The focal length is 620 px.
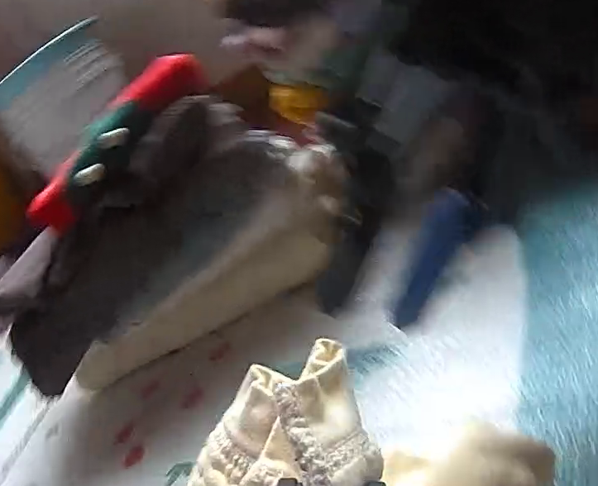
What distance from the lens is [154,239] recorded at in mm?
463

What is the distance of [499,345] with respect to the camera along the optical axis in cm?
32.2

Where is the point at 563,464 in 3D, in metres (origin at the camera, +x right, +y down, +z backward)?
(0.113, 0.092, -0.233)

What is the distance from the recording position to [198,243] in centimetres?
47.2

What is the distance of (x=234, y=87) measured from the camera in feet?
5.20

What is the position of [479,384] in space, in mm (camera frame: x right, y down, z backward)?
(95, 73, -307)

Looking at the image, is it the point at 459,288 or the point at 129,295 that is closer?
the point at 459,288

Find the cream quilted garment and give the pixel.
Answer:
(303, 431)

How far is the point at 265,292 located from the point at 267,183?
8.9 centimetres

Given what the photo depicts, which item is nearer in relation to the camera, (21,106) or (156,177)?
(156,177)

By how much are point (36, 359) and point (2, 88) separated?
1.01m

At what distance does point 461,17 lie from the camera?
6.61 inches

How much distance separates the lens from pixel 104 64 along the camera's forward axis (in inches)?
54.35

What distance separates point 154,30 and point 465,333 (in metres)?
1.43

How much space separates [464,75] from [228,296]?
0.35 meters

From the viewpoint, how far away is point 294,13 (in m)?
0.45

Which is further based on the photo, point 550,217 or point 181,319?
point 181,319

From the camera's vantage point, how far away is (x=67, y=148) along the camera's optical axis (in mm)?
1346
